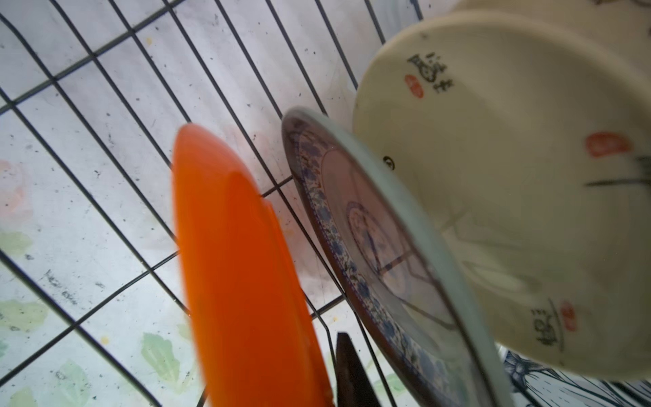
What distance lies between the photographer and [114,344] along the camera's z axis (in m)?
0.197

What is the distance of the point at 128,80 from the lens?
154 mm

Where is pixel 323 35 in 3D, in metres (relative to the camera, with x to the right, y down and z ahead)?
(0.003, -0.119, 0.160)

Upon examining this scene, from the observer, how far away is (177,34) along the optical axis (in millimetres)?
151

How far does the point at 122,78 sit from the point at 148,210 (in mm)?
85

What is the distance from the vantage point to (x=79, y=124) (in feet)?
0.516

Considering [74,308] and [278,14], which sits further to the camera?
[74,308]

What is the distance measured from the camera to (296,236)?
0.632 feet

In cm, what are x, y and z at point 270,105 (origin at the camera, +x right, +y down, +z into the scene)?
(-3.6, -7.5, 16.6)

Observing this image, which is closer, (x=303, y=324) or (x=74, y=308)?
(x=303, y=324)

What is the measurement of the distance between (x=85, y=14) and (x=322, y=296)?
0.816 feet

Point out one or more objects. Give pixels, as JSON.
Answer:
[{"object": "orange plate", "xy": [239, 264]}, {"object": "teal patterned plate", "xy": [380, 247]}, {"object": "cream plate", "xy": [510, 176]}]

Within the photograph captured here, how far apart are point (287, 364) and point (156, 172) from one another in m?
0.167

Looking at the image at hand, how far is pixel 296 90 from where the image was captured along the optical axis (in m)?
0.166

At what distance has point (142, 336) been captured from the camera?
0.651 ft

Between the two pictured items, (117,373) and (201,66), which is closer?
(201,66)

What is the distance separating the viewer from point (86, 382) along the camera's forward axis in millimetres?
203

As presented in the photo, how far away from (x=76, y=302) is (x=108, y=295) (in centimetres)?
2.5
